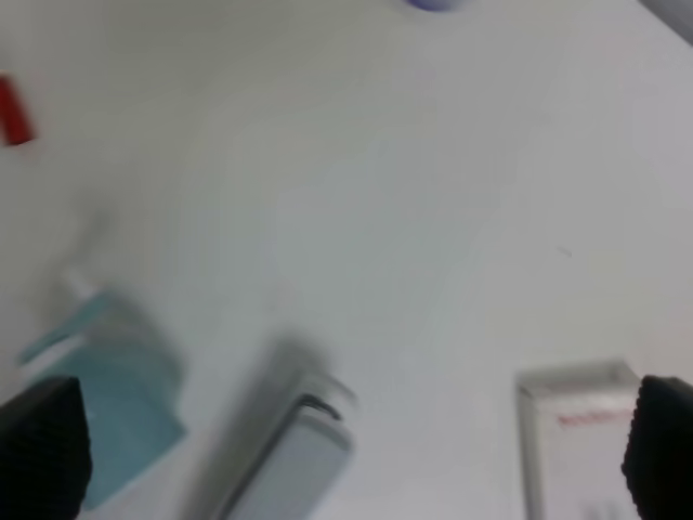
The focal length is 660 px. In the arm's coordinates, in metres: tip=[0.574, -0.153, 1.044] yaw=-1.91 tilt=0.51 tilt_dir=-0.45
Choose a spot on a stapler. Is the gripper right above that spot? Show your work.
Stapler: at (293, 467)
Where the gripper would land: (308, 358)
Offset right in the image ≈ -0.009 m
Offset up in the image ≈ -0.053 m
Image right, in the arm's axes = (cos(yaw), sin(yaw)) = (cos(-1.91), sin(-1.91)) = (-0.333, -0.943)
Image up, in the arm's axes = (-sin(yaw), cos(yaw)) = (0.943, -0.333)
Move = offset right × image right + offset up × image up = -0.009 × (-0.333, -0.943) + (-0.053) × (0.943, -0.333) = (-0.047, 0.026) m
Target = tip + move = (0.574, -0.153) + (-0.047, 0.026) = (0.527, -0.127) m
Length of the move = √((-0.047)² + 0.026²) = 0.054 m
Lined up (within 0.02 m)? 0.054 ≥ 0.02, so no
